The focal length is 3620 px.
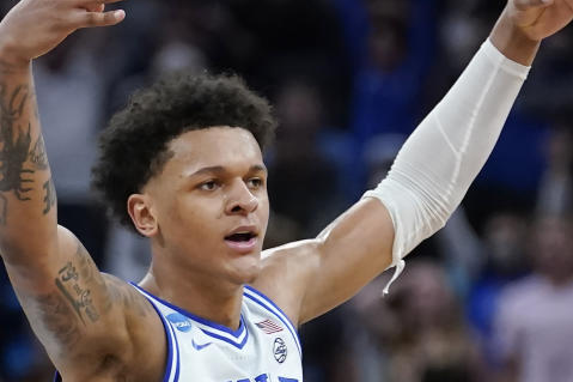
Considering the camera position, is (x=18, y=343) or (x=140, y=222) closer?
(x=140, y=222)

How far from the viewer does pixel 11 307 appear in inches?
943

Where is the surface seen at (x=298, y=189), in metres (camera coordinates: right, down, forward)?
(0.08, -0.01, 22.82)

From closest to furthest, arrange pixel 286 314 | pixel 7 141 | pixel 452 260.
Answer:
1. pixel 7 141
2. pixel 286 314
3. pixel 452 260

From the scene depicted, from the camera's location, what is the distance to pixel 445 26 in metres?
24.9

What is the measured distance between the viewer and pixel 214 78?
959 centimetres

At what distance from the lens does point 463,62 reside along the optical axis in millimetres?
24601

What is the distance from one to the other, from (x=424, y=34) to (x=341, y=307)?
3.28 meters

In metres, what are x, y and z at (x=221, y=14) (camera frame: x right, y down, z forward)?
(-0.45, -1.22, 25.26)

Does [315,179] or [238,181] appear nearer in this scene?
[238,181]

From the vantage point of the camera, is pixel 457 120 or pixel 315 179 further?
pixel 315 179

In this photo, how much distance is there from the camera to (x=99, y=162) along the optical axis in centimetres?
958

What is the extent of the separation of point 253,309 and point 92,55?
15288 millimetres

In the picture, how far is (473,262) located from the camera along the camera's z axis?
22799mm

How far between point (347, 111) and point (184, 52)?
146 centimetres

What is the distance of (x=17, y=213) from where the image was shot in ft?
26.7

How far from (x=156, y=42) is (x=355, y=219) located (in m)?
14.4

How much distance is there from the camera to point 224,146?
9.14 meters

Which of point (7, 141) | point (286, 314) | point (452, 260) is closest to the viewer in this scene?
point (7, 141)

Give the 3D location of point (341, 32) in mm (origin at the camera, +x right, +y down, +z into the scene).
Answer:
(379, -1087, 24955)

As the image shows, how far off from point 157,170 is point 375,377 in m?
12.0

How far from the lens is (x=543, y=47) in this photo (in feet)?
79.3

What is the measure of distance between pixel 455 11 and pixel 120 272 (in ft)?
13.9
